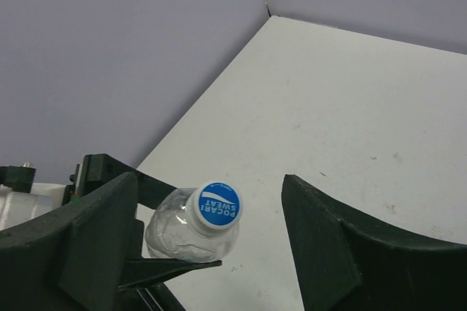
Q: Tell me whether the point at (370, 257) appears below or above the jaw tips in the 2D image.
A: below
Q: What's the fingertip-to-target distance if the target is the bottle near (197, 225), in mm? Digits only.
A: 36
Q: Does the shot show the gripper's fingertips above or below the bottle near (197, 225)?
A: above
